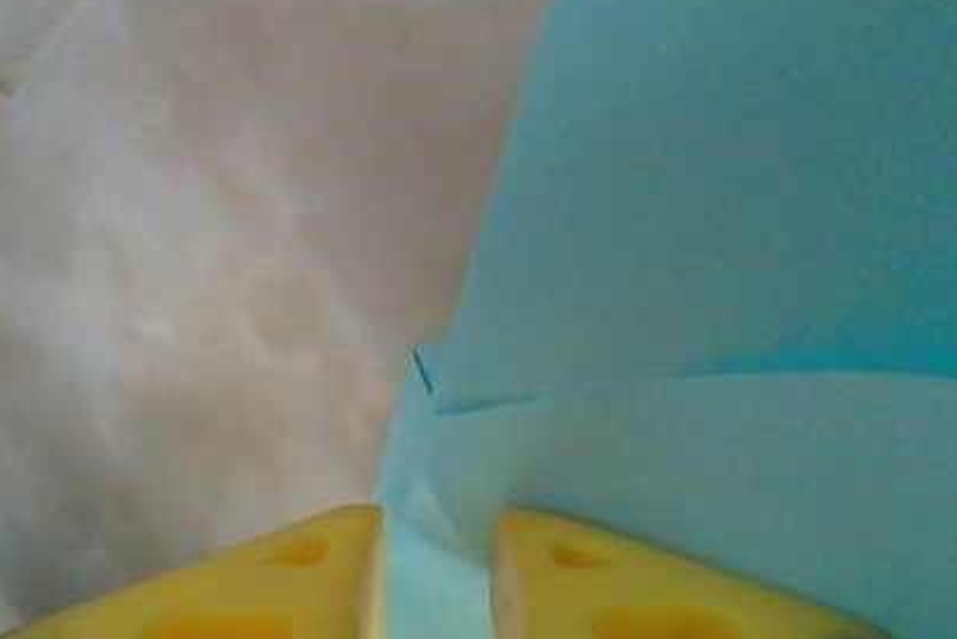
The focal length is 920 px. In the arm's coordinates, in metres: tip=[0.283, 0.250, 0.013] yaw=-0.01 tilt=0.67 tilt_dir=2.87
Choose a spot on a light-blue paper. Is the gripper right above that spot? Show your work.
Light-blue paper: pixel (824, 310)
Going straight down, the gripper lands at: (457, 544)
Gap right in the picture ≈ 0.033 m
Gap up in the picture ≈ 0.034 m
Picture right, in the arm's axes = (cos(yaw), sin(yaw)) = (cos(-0.01), sin(-0.01)) = (1.000, -0.010)
Picture up, in the arm's axes = (-sin(yaw), cos(yaw)) = (0.010, 1.000)
Move = gap right × picture right + gap up × picture up = 0.033 × (1.000, -0.010) + 0.034 × (0.010, 1.000) = (0.033, 0.034) m
New position = tip + move = (0.283, 0.250) + (0.033, 0.034) = (0.316, 0.284) m
Length of the move = √(0.033² + 0.034²) = 0.047 m
Lined up (within 0.02 m)? 0.047 ≥ 0.02, so no
